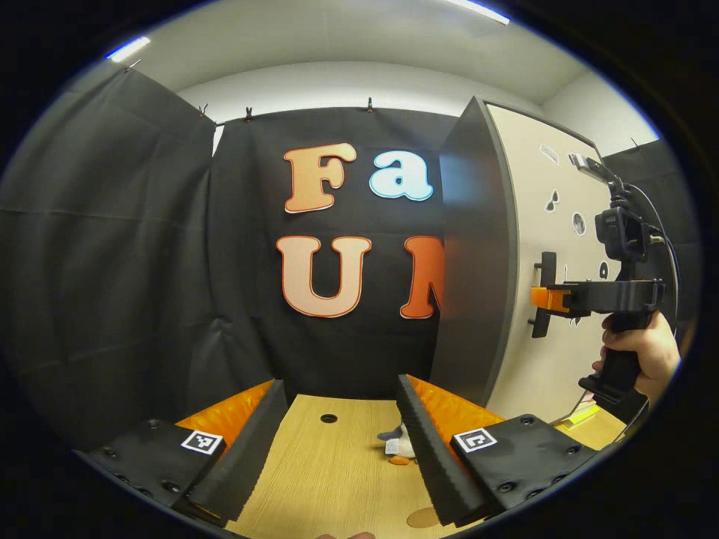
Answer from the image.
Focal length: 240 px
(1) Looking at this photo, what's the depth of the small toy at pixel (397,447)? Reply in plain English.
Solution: I'd estimate 17.4in.
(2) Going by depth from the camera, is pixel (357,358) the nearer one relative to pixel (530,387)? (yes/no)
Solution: No
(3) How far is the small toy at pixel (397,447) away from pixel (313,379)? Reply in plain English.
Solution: I'd say 19.6in.
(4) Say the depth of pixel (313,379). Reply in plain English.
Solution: It's 33.5in away.
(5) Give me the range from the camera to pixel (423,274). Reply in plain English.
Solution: 31.7in.
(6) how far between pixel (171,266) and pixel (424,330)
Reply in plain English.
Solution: About 35.5in, straight-line.
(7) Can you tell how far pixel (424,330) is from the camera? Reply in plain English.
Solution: I'd estimate 32.4in.
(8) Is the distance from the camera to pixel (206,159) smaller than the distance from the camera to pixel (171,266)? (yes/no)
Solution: No
